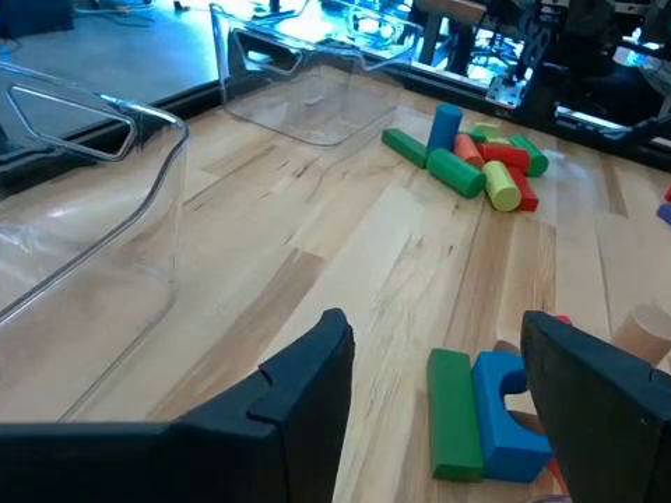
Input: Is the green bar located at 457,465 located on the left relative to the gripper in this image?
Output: No
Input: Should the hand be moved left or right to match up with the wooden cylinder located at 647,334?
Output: Right!
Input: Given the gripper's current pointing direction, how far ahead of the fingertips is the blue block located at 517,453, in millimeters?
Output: 77 mm in the pointing direction.
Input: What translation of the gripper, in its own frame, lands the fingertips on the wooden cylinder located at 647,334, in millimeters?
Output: The gripper should go 137 mm to the right, 77 mm down and 135 mm forward.
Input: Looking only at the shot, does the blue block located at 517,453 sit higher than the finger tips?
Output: No.
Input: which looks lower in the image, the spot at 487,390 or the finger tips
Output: In the image, the spot at 487,390 appears lower than the finger tips.
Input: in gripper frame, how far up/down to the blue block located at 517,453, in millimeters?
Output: The up/down offset of the blue block located at 517,453 from the tool axis, in the gripper's frame, is 110 mm down.
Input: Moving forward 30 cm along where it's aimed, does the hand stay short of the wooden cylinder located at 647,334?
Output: No
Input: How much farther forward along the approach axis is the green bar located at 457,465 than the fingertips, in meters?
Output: 0.077 m ahead.
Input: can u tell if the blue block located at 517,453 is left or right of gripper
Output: I'm going with right.
